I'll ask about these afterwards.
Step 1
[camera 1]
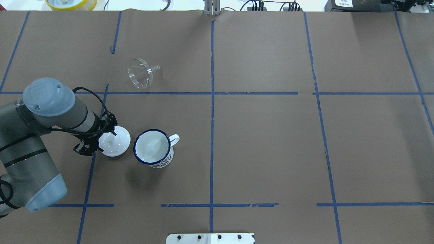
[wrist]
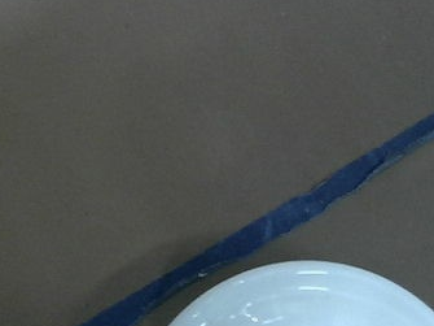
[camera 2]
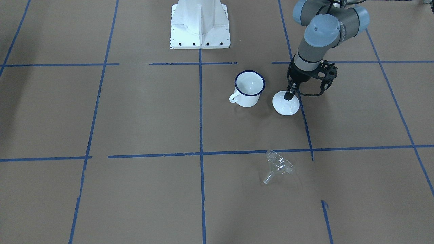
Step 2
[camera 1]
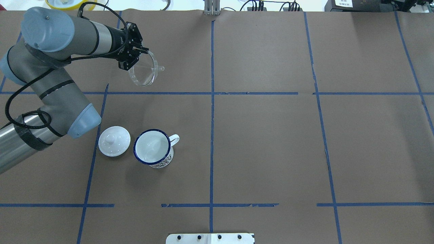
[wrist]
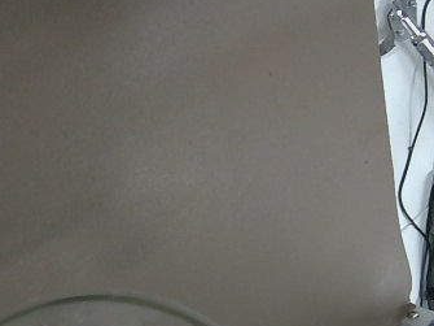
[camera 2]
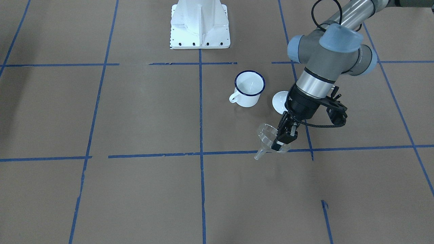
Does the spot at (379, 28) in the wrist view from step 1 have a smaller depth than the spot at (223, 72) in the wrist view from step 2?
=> Yes
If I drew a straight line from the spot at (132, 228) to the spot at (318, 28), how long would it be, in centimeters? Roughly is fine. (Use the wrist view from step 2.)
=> 17
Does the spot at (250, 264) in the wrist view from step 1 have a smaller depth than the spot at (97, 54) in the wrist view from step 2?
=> Yes
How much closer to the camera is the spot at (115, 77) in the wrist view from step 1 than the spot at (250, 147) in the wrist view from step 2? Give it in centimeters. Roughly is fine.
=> 15
